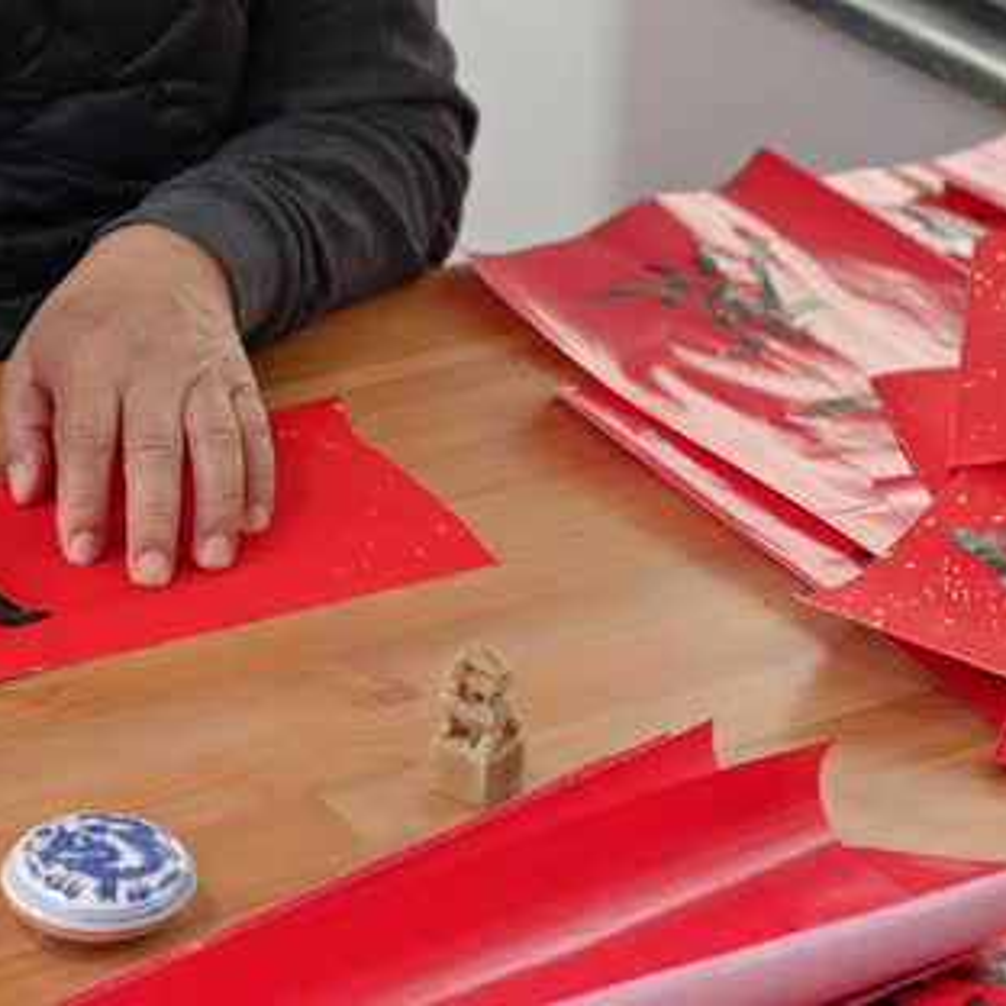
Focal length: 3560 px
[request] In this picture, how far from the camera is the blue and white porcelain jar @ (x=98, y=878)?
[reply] Approximately 142.2cm.
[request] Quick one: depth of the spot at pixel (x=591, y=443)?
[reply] Approximately 179.5cm.
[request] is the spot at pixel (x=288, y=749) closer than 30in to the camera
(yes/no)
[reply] No.
